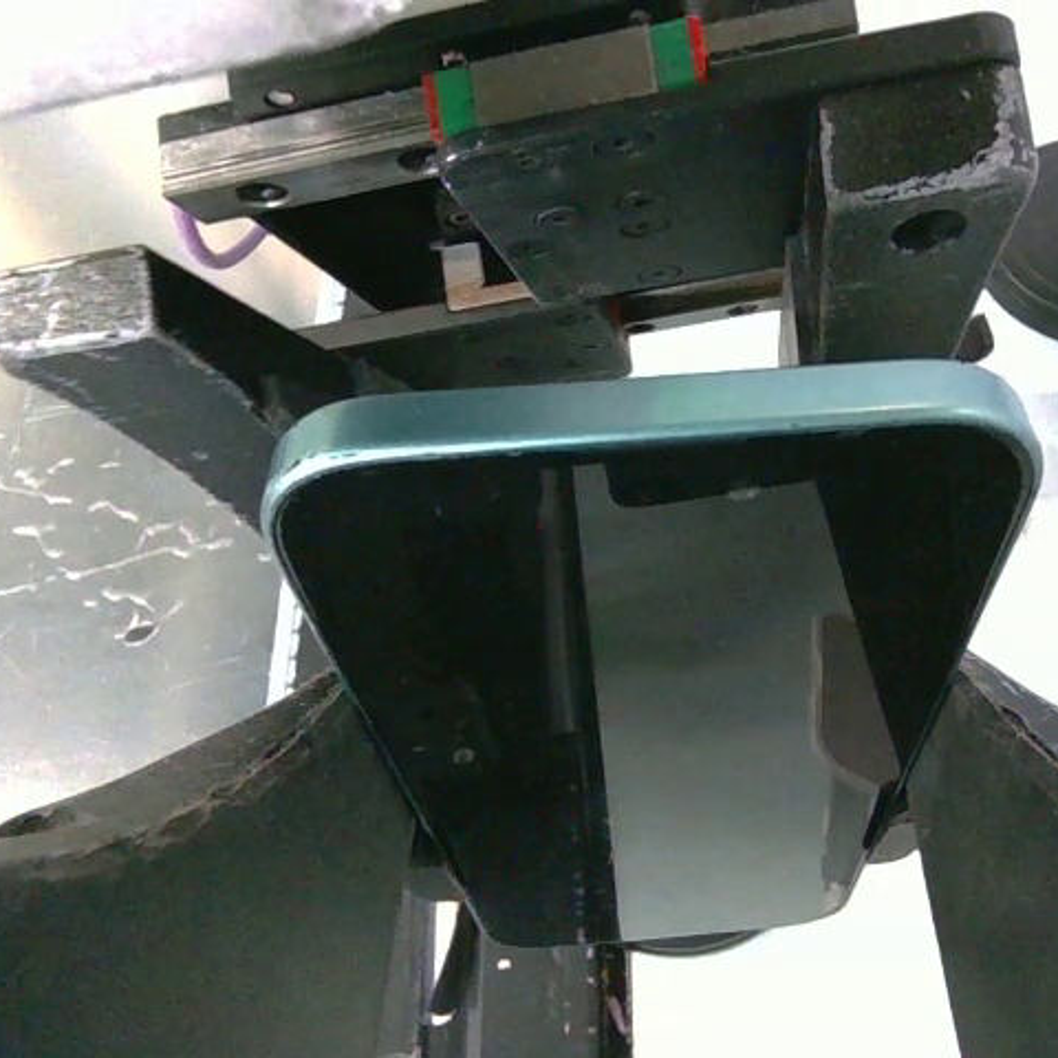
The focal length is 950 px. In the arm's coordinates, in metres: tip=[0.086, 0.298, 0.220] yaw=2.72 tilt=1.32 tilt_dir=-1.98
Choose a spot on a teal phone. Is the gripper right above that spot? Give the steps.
Teal phone: pixel (642, 578)
Where the gripper would land: (662, 644)
Gap right in the image ≈ 0.004 m
Gap up in the image ≈ -0.011 m (measured in the arm's xy plane; from this camera angle, the point appears above the landing spot)
Image right, in the arm's axes = (cos(yaw), sin(yaw)) = (cos(2.72), sin(2.72)) = (-0.912, 0.409)
Image up, in the arm's axes = (-sin(yaw), cos(yaw)) = (-0.409, -0.912)
Move = gap right × image right + gap up × image up = 0.004 × (-0.912, 0.409) + (-0.011) × (-0.409, -0.912) = (0.001, 0.012) m
New position = tip + move = (0.086, 0.298) + (0.001, 0.012) = (0.087, 0.310) m
Length of the move = √(0.001² + 0.012²) = 0.012 m
Lined up (within 0.02 m)? 0.012 < 0.02, so yes
